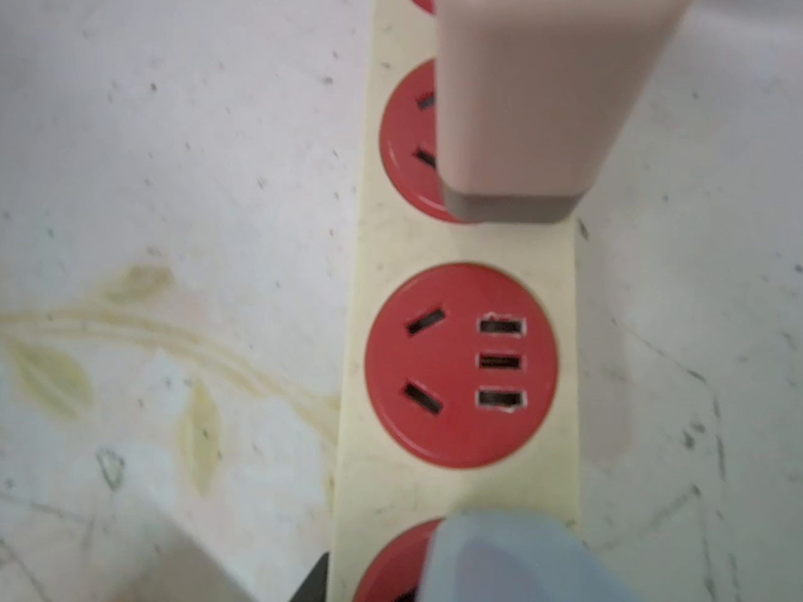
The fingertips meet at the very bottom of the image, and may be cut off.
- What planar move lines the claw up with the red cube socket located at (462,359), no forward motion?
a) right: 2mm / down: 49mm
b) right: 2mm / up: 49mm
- b)
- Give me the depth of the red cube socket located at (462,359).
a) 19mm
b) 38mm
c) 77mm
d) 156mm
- c)
